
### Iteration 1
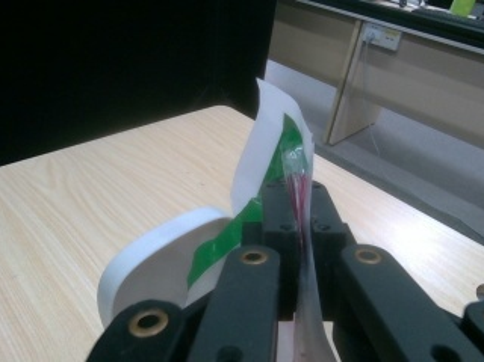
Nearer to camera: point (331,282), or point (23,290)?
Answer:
point (331,282)

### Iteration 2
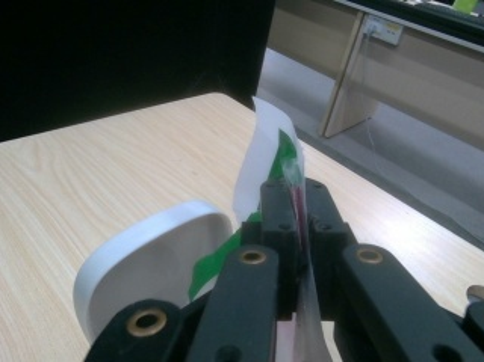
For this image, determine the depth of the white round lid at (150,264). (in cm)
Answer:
13.4
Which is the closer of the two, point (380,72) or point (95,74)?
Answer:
point (95,74)
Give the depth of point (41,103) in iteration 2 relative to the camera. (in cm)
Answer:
88.2
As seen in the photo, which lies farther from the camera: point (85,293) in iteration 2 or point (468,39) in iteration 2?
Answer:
point (468,39) in iteration 2
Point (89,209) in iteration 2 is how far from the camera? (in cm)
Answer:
37.2
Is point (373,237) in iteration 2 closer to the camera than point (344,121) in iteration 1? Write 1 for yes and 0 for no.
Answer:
1
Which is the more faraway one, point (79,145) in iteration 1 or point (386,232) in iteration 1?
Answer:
point (79,145) in iteration 1
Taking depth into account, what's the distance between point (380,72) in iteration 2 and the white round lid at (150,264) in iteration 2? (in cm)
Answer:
167.9
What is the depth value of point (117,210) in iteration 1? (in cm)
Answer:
40.2
